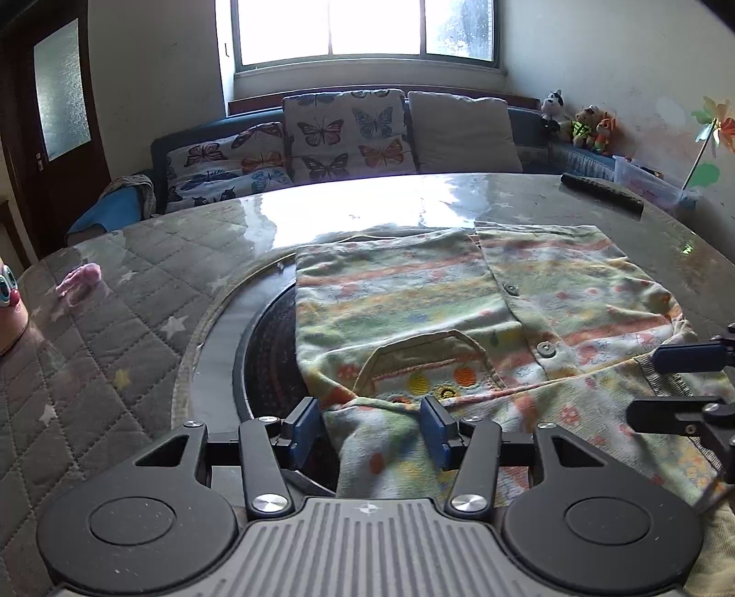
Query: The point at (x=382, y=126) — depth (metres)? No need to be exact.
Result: Around 1.50 m
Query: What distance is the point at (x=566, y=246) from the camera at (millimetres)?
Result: Around 310 mm
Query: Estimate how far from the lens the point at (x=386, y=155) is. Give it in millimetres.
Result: Around 1552 mm
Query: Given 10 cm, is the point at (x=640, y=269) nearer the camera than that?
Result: Nope
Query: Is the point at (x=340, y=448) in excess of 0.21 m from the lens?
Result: Nope
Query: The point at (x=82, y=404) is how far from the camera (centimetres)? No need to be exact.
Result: Around 17 cm
